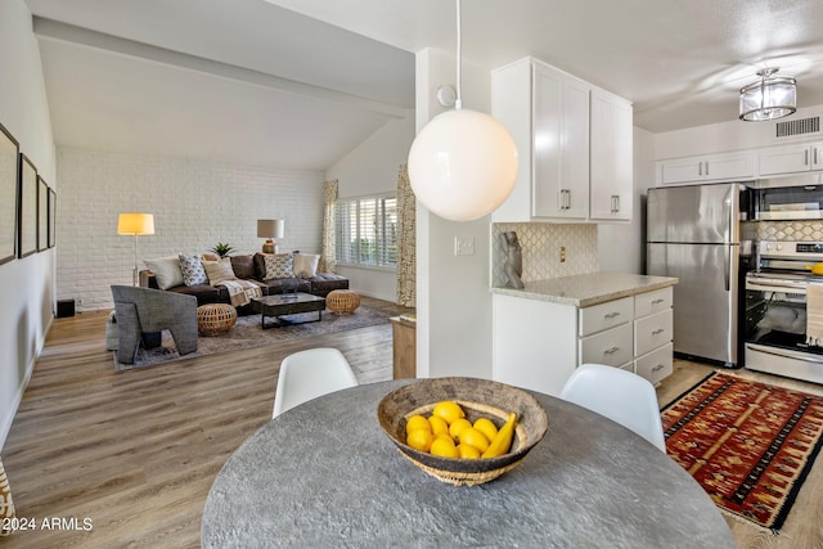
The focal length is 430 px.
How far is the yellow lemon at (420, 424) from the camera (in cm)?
101.5
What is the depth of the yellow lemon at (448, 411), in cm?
107.5
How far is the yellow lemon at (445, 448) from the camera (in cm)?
91.2
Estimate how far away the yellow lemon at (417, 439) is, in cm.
95.5
